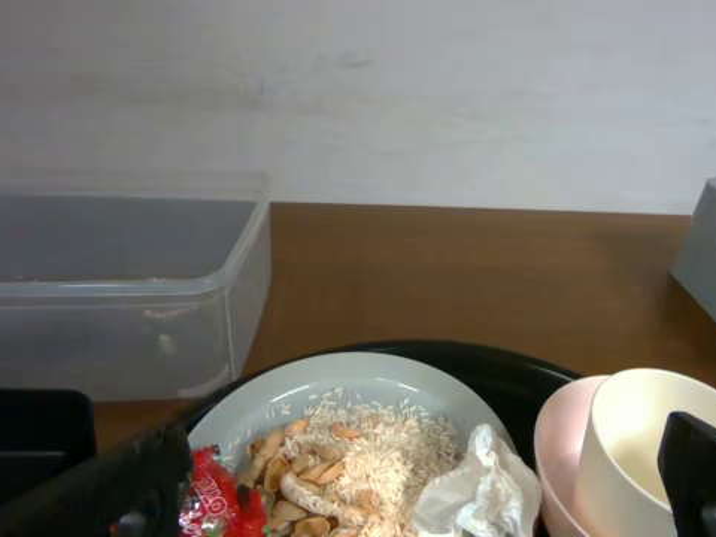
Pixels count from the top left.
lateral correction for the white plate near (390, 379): left 27 millimetres
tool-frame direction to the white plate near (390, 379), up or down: down
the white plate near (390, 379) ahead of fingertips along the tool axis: 195 millimetres
